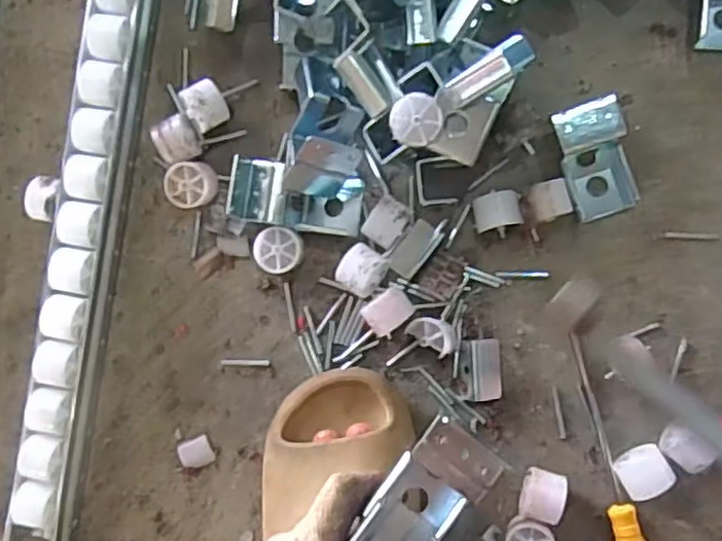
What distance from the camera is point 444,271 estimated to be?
51.3 cm

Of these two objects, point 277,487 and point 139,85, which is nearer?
point 277,487

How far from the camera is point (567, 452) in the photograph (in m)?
0.51

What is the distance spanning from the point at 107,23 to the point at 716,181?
1.528 ft

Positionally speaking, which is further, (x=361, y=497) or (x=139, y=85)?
(x=139, y=85)

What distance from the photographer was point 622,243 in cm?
51.1

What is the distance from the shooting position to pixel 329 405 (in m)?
0.51

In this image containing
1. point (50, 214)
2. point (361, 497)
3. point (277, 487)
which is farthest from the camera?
point (50, 214)

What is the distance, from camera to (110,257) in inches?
21.51

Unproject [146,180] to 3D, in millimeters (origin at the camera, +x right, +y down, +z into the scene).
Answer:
(-173, -73, 558)

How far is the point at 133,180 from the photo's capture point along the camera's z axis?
55.4cm

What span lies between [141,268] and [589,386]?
0.36 m

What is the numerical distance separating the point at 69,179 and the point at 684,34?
18.64 inches

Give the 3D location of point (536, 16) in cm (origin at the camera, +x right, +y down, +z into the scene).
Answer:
(13.2, -19.1, 52.0)

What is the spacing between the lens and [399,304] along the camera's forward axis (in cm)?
49.5

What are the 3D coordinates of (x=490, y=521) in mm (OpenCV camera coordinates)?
(97, 189, 519)

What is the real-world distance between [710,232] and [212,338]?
0.38 m

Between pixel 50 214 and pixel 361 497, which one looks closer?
pixel 361 497

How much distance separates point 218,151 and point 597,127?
284 millimetres

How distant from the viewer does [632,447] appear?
502mm

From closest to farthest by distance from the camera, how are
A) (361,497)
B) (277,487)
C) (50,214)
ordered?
(361,497)
(277,487)
(50,214)

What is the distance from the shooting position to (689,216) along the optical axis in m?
0.50

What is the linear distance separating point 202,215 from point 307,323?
0.12 m
